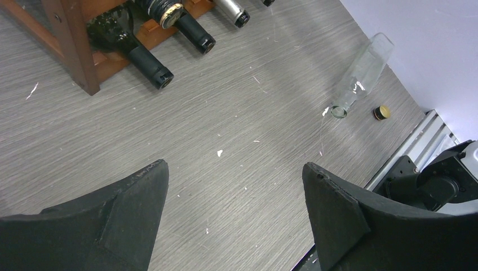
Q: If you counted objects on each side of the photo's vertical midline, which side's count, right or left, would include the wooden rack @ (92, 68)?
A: Left.
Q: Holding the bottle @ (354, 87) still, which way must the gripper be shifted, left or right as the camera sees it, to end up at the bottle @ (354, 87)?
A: Right.
